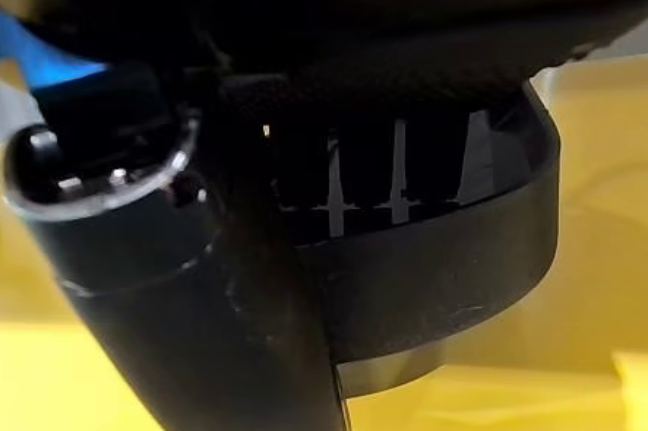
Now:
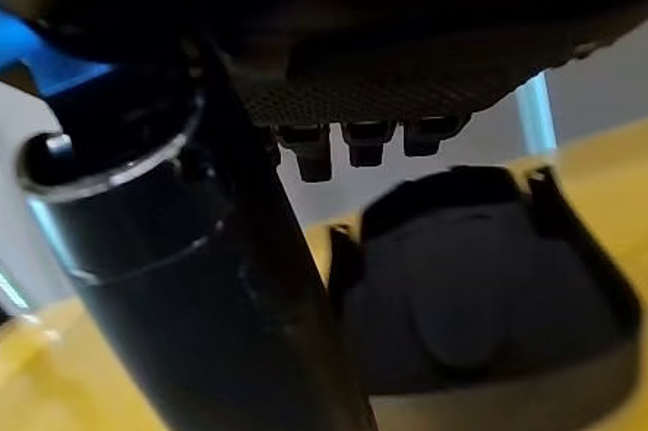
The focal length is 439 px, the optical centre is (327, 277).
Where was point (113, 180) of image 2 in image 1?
on the gripper
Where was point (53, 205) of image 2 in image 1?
on the gripper
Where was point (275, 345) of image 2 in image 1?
on the gripper
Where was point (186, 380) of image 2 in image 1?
on the gripper
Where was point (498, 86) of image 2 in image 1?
on the gripper
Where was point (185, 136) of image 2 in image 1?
on the gripper
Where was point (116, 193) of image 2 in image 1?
on the gripper
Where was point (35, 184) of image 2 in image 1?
on the gripper
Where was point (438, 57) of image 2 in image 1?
on the gripper
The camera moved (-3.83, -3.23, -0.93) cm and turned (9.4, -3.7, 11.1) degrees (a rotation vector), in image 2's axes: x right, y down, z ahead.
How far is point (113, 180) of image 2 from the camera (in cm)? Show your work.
Match in image 1: it moves with the camera, so can't triangulate
Depth ≈ 5.0 cm
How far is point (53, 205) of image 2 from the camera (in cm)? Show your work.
Match in image 1: it moves with the camera, so can't triangulate
Depth ≈ 5.0 cm
